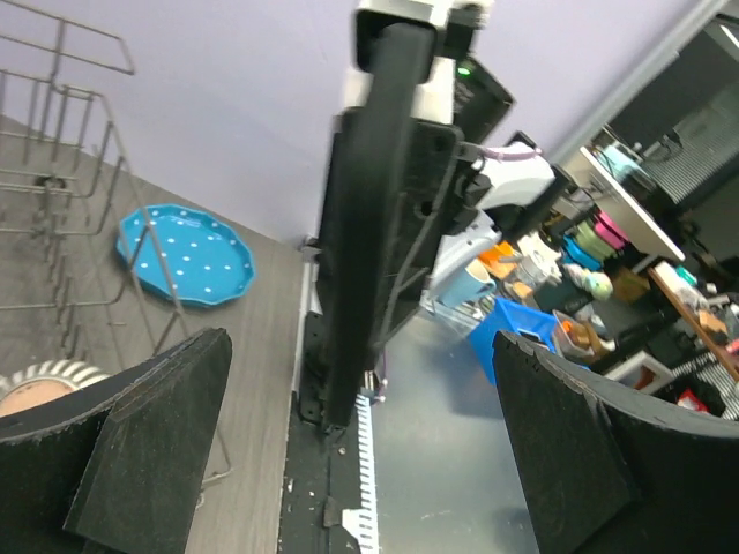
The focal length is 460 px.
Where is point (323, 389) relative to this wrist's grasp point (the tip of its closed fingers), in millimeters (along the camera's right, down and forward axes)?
(-62, 136, 488)

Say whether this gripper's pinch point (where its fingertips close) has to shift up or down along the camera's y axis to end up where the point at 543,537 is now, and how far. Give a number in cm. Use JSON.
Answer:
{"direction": "down", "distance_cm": 4.4}

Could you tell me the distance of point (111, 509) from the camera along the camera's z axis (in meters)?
0.08

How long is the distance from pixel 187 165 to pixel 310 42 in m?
0.30

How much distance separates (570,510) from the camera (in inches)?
3.70

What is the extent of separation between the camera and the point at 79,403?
3.24 inches

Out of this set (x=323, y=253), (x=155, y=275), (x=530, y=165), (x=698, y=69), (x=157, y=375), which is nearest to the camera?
(x=157, y=375)

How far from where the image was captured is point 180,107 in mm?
716

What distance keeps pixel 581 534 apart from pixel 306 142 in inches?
29.47

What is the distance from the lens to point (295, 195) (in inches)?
32.66

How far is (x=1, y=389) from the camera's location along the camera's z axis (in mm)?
320

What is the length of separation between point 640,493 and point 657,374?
3.98 metres

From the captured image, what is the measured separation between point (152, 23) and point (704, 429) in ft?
2.56

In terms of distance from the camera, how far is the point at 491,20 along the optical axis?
2.169 feet

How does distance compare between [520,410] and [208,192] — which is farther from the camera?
[208,192]

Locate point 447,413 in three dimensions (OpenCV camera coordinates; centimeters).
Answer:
(13.1, 22.9, 77.3)

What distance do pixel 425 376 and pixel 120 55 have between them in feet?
2.31

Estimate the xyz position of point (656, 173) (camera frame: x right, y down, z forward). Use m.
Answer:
(2.797, -1.036, 4.391)

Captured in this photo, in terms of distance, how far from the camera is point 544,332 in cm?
105.4

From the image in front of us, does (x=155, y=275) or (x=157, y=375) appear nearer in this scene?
(x=157, y=375)

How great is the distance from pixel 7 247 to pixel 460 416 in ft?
2.28

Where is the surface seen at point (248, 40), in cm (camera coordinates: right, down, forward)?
(-17.9, -35.1, 66.2)

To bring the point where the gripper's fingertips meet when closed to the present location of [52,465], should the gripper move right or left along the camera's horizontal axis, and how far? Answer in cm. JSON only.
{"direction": "left", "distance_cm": 4.2}

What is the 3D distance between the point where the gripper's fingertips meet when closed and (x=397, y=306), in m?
0.10

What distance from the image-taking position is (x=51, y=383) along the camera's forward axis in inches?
12.77

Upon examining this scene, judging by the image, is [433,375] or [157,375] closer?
[157,375]

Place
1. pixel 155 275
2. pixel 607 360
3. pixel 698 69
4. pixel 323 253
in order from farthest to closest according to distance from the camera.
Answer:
pixel 607 360
pixel 698 69
pixel 155 275
pixel 323 253
